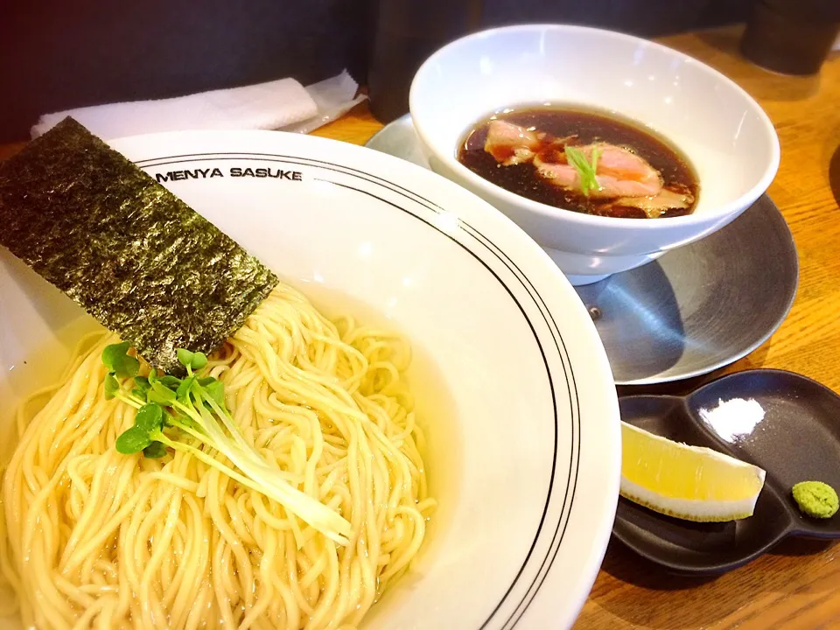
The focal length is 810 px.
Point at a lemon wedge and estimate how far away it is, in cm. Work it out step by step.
Position in the image: (687, 479)
Edges: (622, 459), (755, 500)
Size in the image = sqrt((755 - 622)**2 + (500 - 459)**2) = 139 px
Actual size ~ 4.7 cm
Distance = focal length * actual size / size in the image = 810 * 4.7 / 139 = 27.4 cm
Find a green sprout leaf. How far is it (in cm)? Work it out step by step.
Position in the image: (584, 167)
Edges: (572, 146), (593, 189)
Size in the image = sqrt((593 - 572)**2 + (189 - 146)**2) = 48 px
Actual size ~ 2.0 cm
Distance = focal length * actual size / size in the image = 810 * 2.0 / 48 = 33.8 cm
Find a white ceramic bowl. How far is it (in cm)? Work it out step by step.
Position in the image: (606, 86)
Edges: (415, 80), (772, 178)
Size in the image = sqrt((772 - 415)**2 + (178 - 80)**2) = 370 px
Actual size ~ 16.2 cm
Distance = focal length * actual size / size in the image = 810 * 16.2 / 370 = 35.5 cm
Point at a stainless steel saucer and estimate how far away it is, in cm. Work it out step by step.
Position in the image: (682, 293)
Edges: (370, 146), (780, 321)
Size in the image = sqrt((780 - 370)**2 + (321 - 146)**2) = 446 px
Actual size ~ 18.6 cm
Distance = focal length * actual size / size in the image = 810 * 18.6 / 446 = 33.8 cm
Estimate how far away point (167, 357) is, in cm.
27.6
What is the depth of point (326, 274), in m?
0.311
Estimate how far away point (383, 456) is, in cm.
28.0
